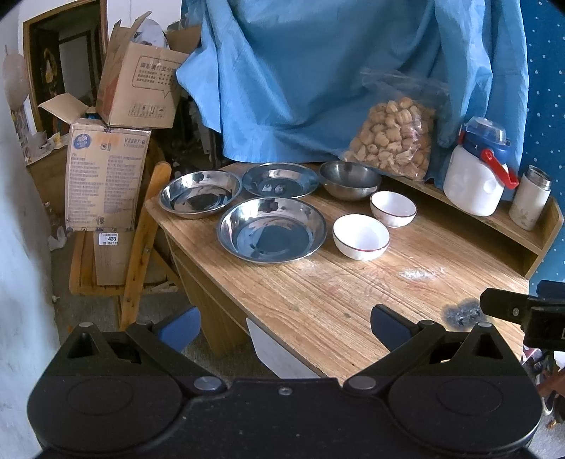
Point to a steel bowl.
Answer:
[350, 180]

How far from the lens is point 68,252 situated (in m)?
1.422

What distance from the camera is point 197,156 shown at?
2.442ft

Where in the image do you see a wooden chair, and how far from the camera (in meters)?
[141,247], 0.664 meters

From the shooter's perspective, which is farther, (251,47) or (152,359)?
(251,47)

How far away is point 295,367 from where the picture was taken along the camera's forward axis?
30.2cm

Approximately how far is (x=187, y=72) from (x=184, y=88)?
0.037 metres

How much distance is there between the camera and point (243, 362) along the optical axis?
0.967 meters

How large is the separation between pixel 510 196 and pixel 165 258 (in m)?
0.912

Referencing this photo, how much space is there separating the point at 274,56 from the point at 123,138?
1.302 ft

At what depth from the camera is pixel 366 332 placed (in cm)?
29.2

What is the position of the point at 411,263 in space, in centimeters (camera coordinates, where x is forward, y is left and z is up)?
(38.0, -19.8, -3.1)

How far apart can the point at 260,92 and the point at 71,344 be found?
2.030 ft

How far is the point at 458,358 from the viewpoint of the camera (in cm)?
6.1

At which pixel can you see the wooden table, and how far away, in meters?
(318,300), 0.329 meters

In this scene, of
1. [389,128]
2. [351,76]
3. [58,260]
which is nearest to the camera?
[389,128]

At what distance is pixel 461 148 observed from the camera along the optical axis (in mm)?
346

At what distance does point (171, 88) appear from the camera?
1.625 feet

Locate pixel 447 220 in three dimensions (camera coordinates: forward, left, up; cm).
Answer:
(47.0, -33.6, 4.8)

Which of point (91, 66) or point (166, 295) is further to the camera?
point (91, 66)
